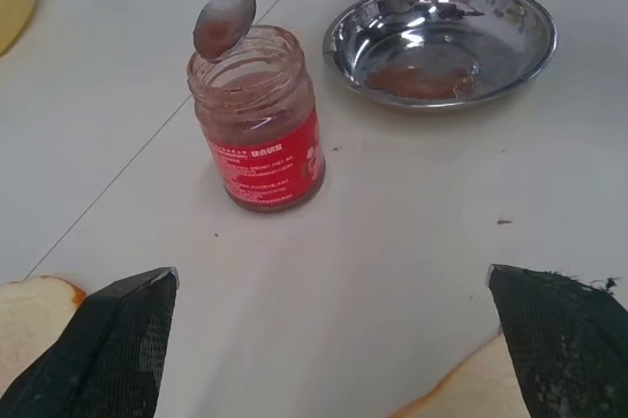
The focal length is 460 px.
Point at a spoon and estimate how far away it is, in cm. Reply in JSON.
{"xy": [228, 14], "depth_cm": 18.6}
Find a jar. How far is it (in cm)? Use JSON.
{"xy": [254, 97], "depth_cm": 19.0}
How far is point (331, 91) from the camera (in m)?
0.304
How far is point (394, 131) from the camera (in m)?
0.271
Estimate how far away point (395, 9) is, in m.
0.319
